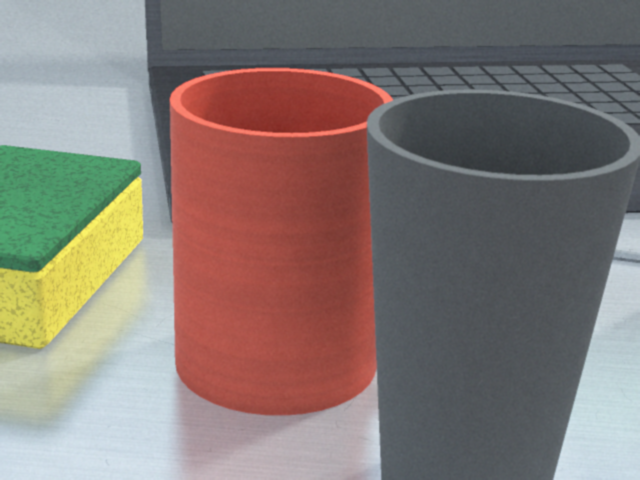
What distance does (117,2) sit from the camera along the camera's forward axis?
34.35 inches

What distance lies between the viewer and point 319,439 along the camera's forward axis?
35.0 cm

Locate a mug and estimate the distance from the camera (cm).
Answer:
[273,239], 33.6 cm

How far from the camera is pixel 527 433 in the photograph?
292 millimetres

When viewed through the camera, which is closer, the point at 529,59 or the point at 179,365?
the point at 179,365

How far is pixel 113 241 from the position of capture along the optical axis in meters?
0.442

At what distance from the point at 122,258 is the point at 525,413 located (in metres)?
0.215

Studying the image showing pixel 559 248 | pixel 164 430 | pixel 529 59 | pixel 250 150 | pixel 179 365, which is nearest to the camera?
pixel 559 248

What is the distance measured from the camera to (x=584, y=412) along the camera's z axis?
1.214 feet

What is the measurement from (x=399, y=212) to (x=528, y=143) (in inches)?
2.40

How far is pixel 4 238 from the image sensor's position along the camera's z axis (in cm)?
39.0

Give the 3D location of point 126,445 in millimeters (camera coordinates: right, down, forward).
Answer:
(-59, 62, 344)

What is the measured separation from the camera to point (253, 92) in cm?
38.4

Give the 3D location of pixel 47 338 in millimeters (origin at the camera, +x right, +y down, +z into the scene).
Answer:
(-94, 34, 392)

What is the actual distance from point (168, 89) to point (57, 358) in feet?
0.902

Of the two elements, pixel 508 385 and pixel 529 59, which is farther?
pixel 529 59

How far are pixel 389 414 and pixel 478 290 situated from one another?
0.178 ft

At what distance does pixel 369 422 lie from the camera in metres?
0.360
